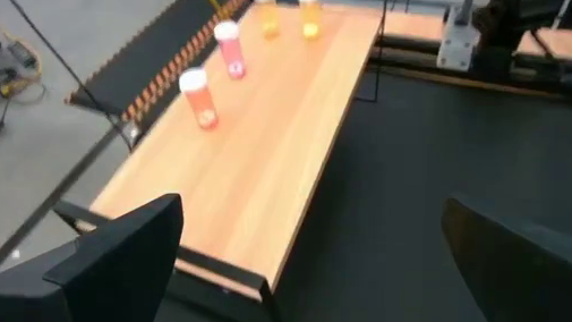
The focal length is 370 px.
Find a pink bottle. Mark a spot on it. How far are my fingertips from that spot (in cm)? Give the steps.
Where the fingertips would meet: at (314, 216), depth ~ 11.0 cm
Pink bottle: at (225, 28), depth ~ 40.8 cm
Ahead = object depth - fingertip depth = 40.8 - 11.0 = 29.8 cm
Right of the fingertips ~ -7.1 cm
Down from the fingertips ~ -15.6 cm
Total distance = sqrt(ahead**2 + right**2 + down**2) = sqrt(29.8**2 + (-7.1)**2 + (-15.6)**2) = 34.4 cm
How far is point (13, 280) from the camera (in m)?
0.060
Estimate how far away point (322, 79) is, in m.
0.426
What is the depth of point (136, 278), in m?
0.080
